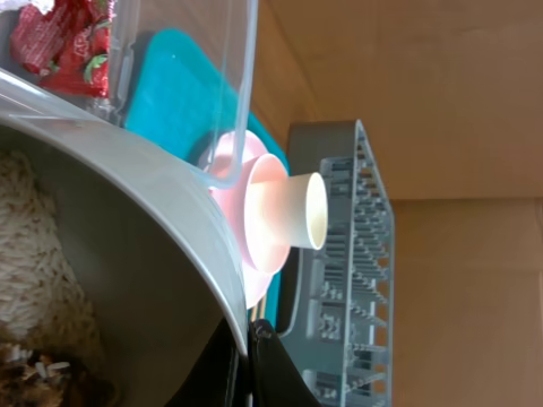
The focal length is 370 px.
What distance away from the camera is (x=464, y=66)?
0.588 meters

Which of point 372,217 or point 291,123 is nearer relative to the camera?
point 291,123

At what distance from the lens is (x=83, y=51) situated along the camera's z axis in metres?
0.177

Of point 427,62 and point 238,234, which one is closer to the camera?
point 238,234

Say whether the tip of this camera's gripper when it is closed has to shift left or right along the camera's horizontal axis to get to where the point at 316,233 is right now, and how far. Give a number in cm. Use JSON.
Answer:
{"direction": "right", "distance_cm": 5.1}

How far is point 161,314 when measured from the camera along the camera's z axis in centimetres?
13.5

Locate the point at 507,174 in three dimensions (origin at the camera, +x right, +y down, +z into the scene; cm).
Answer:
(54.9, -6.7, 89.2)

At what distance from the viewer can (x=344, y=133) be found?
1.790 feet

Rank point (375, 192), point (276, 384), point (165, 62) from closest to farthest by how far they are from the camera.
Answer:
1. point (276, 384)
2. point (165, 62)
3. point (375, 192)

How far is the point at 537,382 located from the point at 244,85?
1.073 meters

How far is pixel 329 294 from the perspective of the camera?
47.9cm

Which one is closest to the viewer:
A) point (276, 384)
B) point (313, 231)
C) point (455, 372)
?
point (276, 384)

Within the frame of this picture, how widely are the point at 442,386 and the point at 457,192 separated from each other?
512 mm

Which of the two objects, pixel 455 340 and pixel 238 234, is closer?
pixel 238 234

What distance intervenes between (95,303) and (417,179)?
38.48 inches

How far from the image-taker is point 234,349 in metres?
0.074

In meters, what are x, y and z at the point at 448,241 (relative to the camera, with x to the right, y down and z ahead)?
(0.503, 0.108, 1.082)

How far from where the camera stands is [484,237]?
104.3 centimetres

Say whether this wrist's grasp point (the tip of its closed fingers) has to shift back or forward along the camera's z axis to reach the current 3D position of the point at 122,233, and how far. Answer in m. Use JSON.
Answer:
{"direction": "forward", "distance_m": 0.030}

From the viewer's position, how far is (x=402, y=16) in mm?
516

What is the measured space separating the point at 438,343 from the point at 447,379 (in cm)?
9.0

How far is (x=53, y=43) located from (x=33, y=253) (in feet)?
0.382

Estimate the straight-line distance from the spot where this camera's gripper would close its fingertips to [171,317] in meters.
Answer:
0.049

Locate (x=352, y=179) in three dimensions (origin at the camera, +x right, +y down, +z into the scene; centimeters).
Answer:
(11.1, -3.4, 52.0)

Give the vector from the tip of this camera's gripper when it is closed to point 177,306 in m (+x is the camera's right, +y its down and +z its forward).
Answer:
(-0.027, 0.004, 0.036)

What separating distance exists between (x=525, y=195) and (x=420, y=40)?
641 mm

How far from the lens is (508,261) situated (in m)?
1.001
